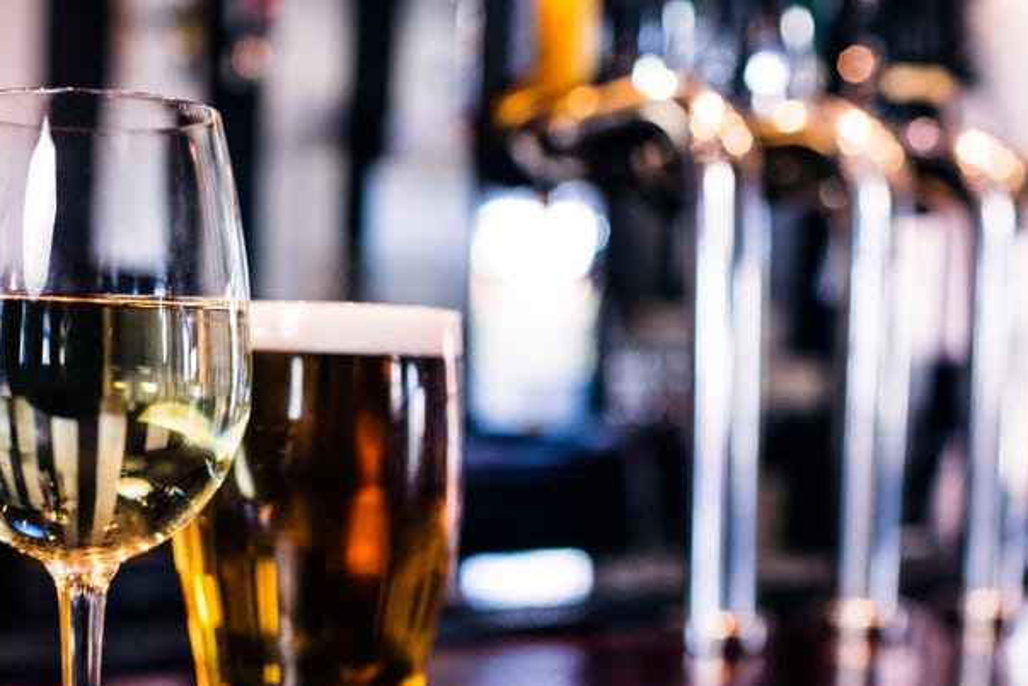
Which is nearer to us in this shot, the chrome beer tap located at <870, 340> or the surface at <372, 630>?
The surface at <372, 630> is nearer the lens.
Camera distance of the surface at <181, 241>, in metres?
Close to 1.113 m.
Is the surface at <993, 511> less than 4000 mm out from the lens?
Yes
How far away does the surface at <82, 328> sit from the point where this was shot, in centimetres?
Depth: 110.6 cm.
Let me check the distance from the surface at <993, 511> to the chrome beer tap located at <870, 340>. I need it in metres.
About 0.209 m.
